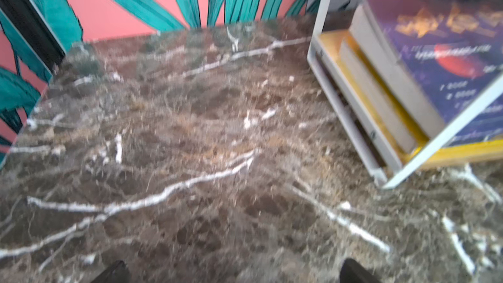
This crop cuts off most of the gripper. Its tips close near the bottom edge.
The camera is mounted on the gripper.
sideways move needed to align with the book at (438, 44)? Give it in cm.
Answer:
Roughly 17.6 centimetres to the right for the book at (438, 44).
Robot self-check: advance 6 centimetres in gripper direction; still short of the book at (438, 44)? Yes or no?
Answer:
yes
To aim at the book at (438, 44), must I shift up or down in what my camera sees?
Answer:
Move up in the image.
